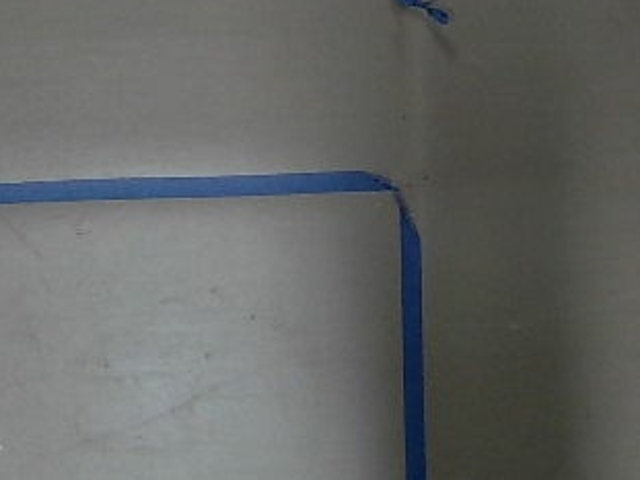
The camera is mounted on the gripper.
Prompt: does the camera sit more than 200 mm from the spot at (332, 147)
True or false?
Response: true

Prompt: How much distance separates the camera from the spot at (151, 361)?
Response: 473 mm

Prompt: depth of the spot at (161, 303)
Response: 469 mm

